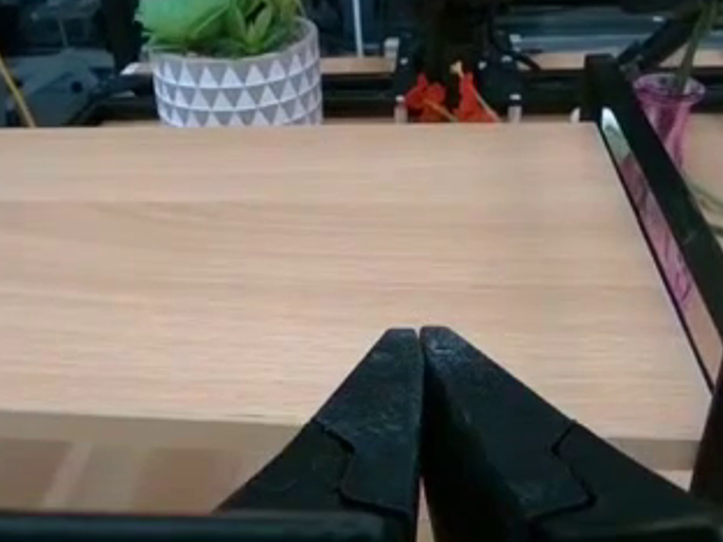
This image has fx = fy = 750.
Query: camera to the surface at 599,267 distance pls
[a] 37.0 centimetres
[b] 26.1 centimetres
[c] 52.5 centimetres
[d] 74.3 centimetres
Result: [b] 26.1 centimetres
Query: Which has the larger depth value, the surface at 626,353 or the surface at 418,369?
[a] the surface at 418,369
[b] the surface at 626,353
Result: [b] the surface at 626,353
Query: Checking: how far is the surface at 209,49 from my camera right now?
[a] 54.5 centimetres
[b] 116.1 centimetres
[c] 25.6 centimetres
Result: [a] 54.5 centimetres
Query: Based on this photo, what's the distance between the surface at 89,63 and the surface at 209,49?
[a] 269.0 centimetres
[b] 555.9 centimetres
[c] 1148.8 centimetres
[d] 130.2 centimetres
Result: [a] 269.0 centimetres
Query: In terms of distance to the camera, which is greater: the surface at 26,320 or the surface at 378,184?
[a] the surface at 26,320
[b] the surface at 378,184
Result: [b] the surface at 378,184
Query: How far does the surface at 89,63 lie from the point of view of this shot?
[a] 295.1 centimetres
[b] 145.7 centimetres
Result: [a] 295.1 centimetres
